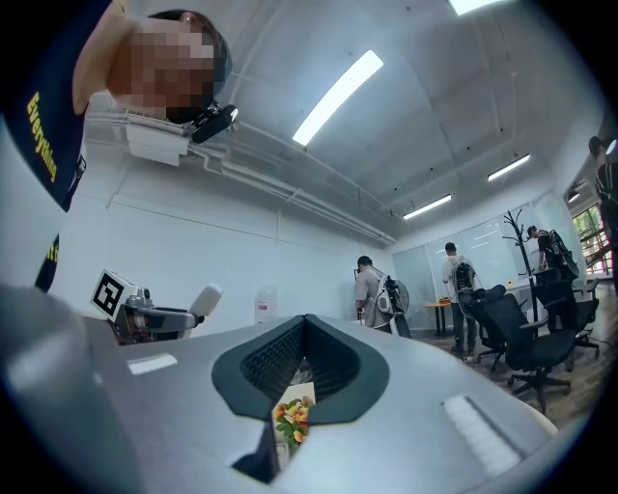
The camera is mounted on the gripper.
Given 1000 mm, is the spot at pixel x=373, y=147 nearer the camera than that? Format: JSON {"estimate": false}
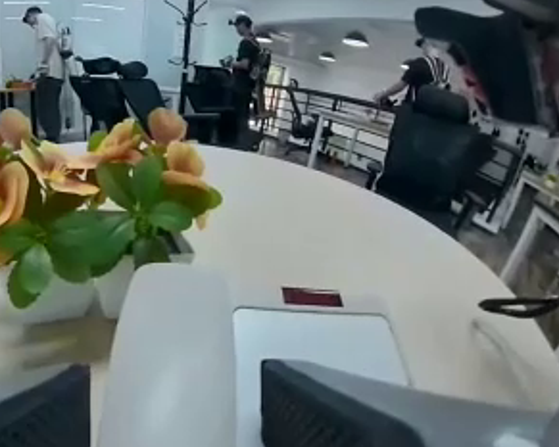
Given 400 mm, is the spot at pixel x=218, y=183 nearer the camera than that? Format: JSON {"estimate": false}
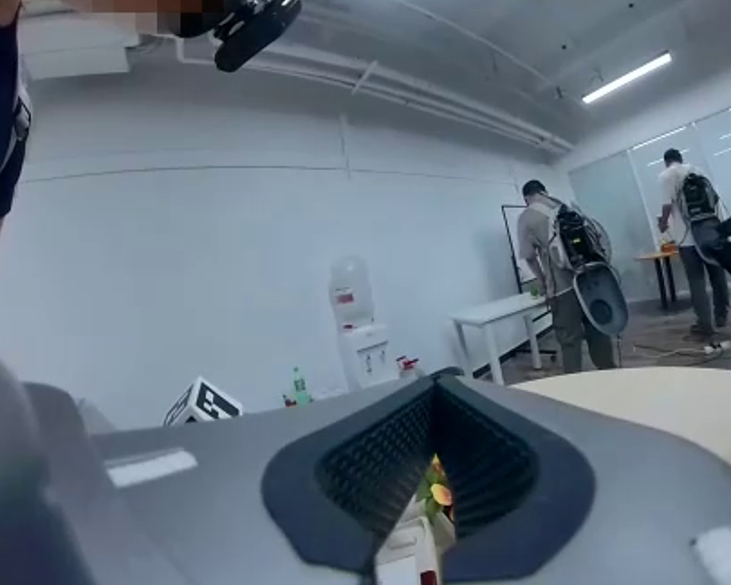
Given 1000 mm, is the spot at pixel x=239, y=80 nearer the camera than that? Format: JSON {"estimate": false}
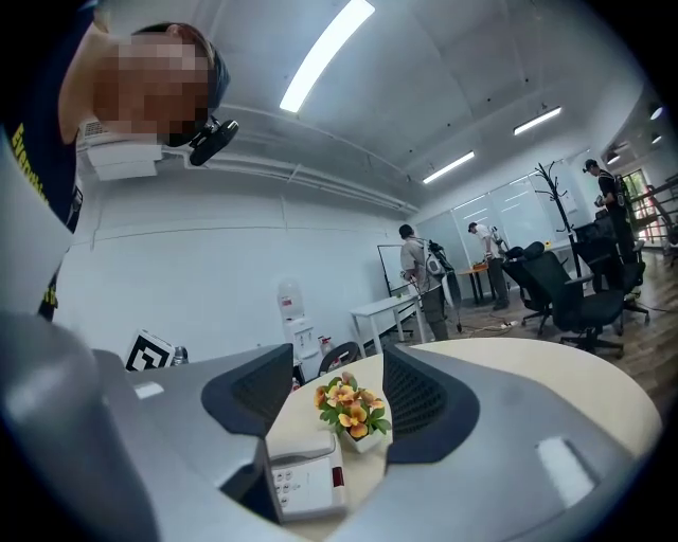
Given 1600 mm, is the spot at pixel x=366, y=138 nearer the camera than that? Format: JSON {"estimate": false}
